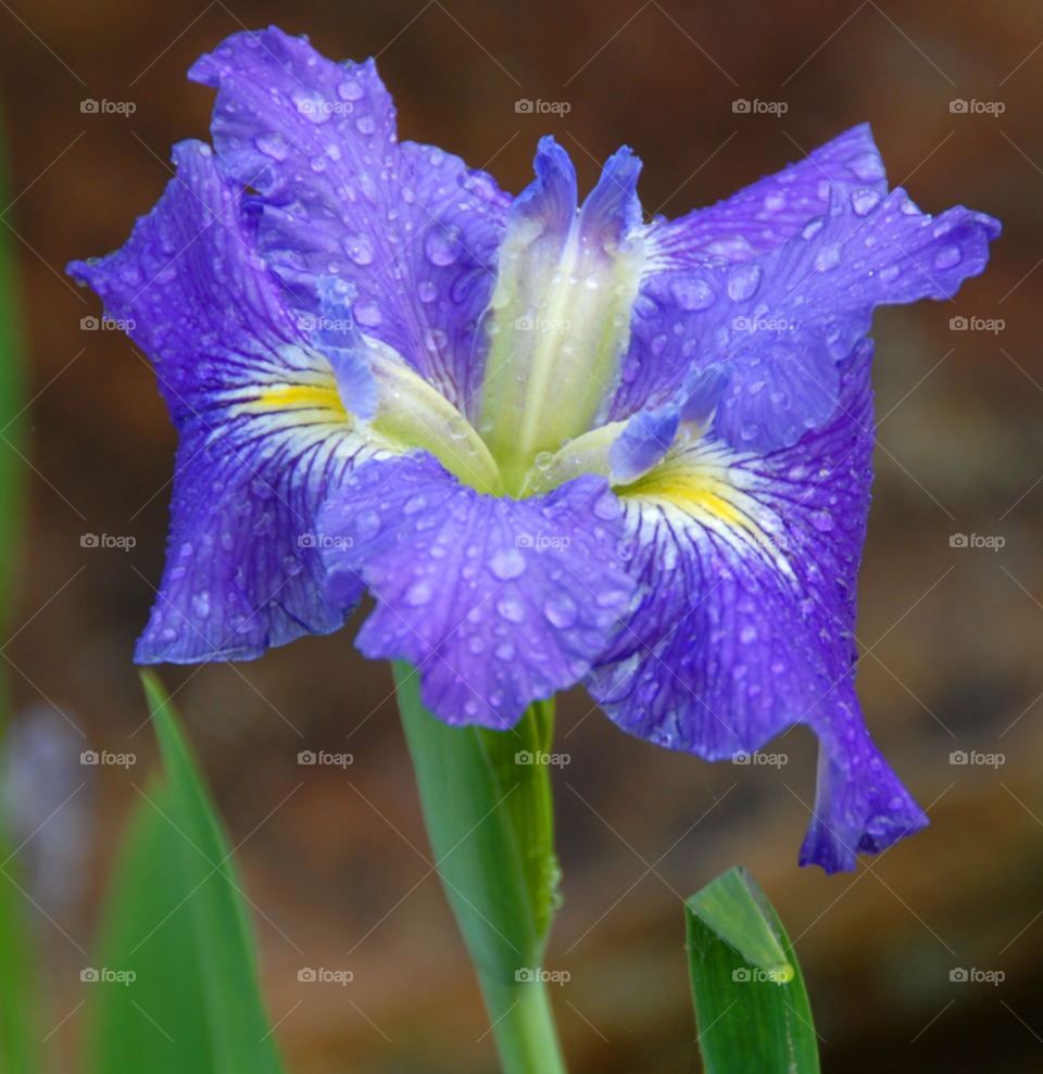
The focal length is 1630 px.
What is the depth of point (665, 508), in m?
0.203
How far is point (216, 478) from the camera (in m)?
0.208
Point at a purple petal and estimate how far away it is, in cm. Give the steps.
Position in the image: (757, 609)
Edges: (749, 453), (818, 861)
Span in the image = √((818 - 749)² + (861 - 453)²) = 414 px
Actual span ≈ 4.9 cm
Depth = focal length × actual span / span in the image = 1630 × 4.9 / 414 = 19.3 cm
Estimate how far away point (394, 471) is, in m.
0.191
